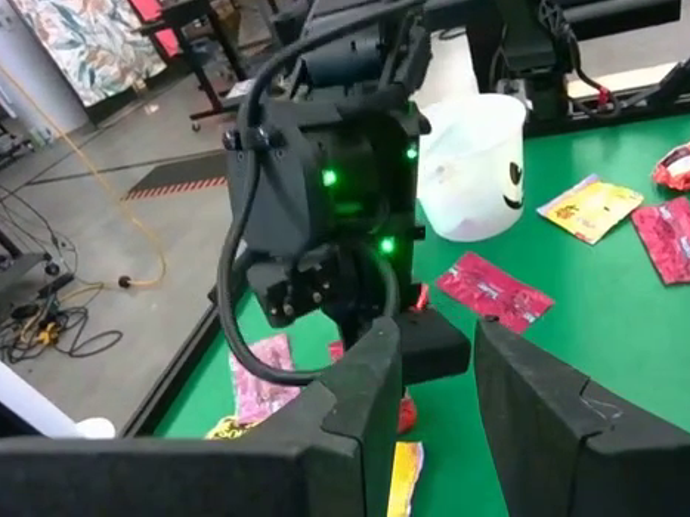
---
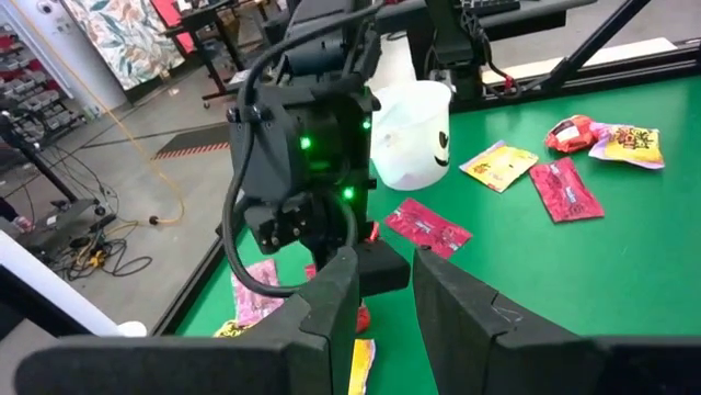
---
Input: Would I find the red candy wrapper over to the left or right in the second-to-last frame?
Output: right
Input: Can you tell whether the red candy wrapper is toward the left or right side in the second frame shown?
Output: right
